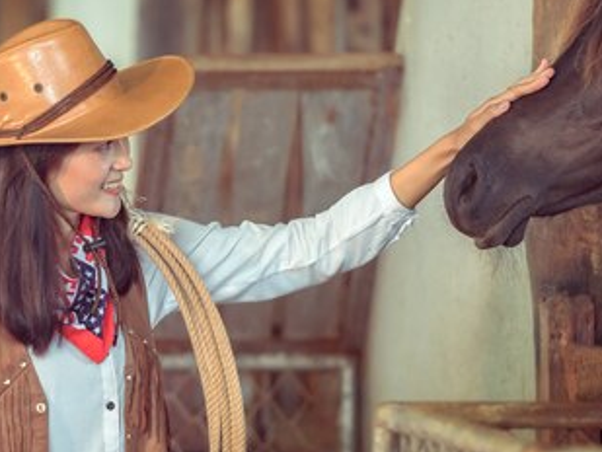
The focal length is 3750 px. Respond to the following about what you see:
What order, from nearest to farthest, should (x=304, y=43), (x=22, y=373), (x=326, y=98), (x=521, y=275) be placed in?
1. (x=22, y=373)
2. (x=521, y=275)
3. (x=326, y=98)
4. (x=304, y=43)

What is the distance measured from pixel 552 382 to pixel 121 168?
1460mm

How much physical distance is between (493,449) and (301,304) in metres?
4.91

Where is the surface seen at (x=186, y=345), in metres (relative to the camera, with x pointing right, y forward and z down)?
(-0.28, 9.23, 0.30)

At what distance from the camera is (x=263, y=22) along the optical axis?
12075mm

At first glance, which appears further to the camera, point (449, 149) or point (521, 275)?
point (521, 275)

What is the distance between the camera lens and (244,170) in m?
9.20

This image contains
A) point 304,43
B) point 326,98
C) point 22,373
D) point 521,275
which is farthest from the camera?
point 304,43

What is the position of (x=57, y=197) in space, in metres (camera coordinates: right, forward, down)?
(-0.37, 5.66, -0.04)

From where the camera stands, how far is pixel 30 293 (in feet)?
17.9

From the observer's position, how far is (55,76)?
5635mm

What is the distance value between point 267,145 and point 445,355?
1.07m

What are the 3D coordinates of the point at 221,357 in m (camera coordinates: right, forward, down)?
(-0.13, 5.87, 0.21)

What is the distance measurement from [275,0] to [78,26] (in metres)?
6.13

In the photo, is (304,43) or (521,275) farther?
(304,43)

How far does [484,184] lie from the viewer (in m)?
5.74

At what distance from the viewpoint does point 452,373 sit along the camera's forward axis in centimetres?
821

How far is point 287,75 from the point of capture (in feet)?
29.7

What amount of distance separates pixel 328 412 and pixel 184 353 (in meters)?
0.63

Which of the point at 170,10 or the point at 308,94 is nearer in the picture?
the point at 308,94

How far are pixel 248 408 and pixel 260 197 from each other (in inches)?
21.4

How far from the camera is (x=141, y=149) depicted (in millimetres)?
9077

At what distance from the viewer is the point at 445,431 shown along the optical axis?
16.0ft
